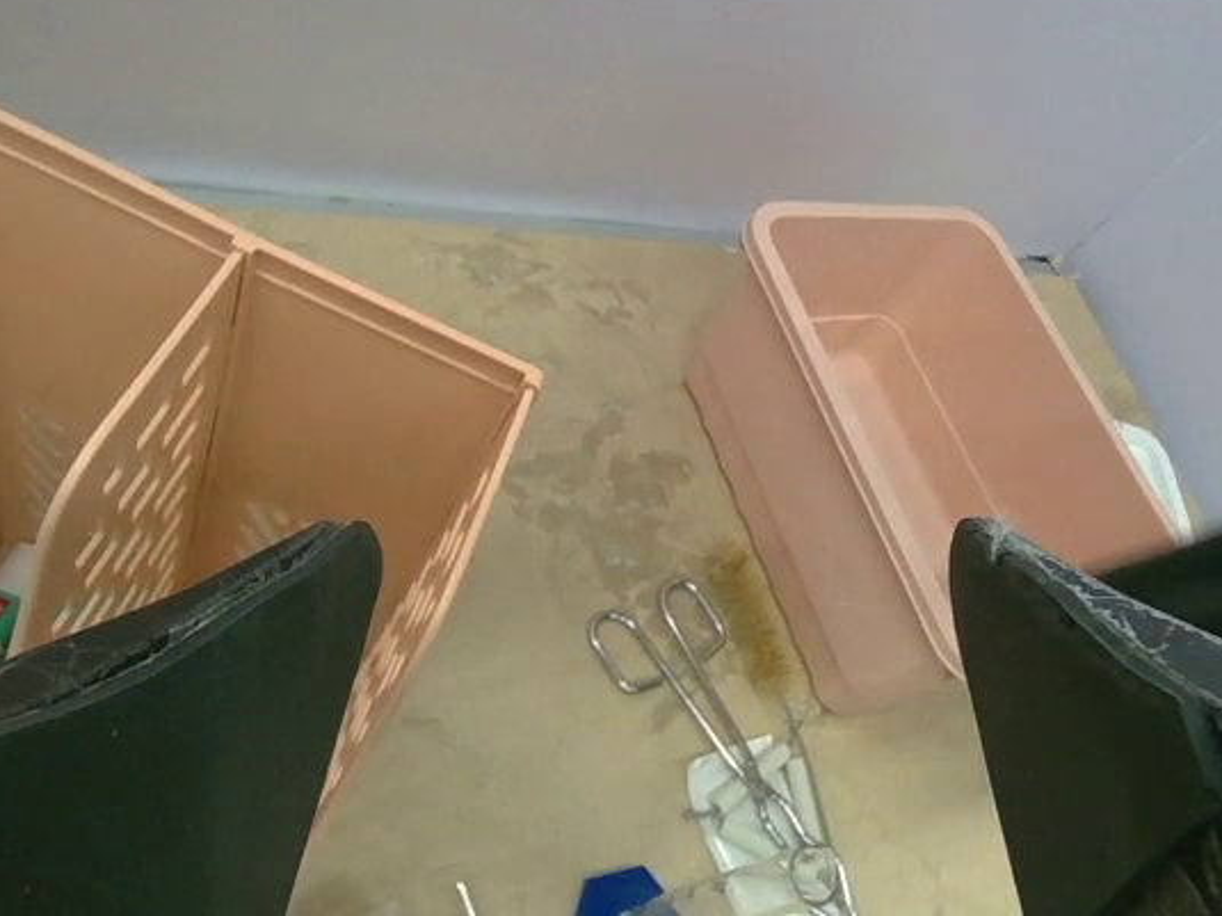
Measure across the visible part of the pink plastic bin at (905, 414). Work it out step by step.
Real size ≈ 23.3 cm
Edges: (741, 509), (1055, 331)
Size in the image = √((1055 − 741)² + (509 − 331)²) = 361 px
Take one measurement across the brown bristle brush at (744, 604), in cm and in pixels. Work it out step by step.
Real size ≈ 9.7 cm
Edges: (717, 545), (787, 696)
Size in the image = √((787 − 717)² + (696 − 545)²) = 166 px
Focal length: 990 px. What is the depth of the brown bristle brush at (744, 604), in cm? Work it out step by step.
Distance from the camera = focal length × real size / size in the image = 990 × 9.7 / 166 = 57.8 cm
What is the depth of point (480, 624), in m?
0.505
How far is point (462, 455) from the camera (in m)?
0.298
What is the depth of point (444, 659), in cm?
48.7
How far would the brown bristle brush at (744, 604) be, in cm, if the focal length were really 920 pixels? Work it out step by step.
Distance from the camera = focal length × real size / size in the image = 920 × 9.7 / 166 = 53.8 cm
